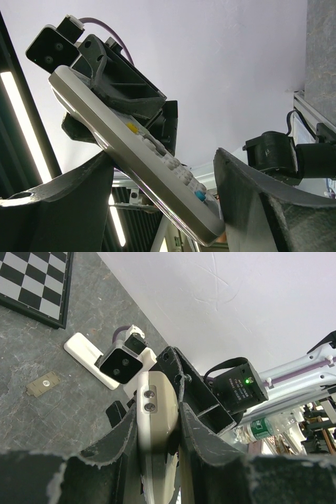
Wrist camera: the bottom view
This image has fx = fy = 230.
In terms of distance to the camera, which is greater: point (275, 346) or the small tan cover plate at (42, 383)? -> Point (275, 346)
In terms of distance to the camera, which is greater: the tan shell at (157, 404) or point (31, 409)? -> Point (31, 409)
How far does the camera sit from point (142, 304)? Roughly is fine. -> Around 75 cm
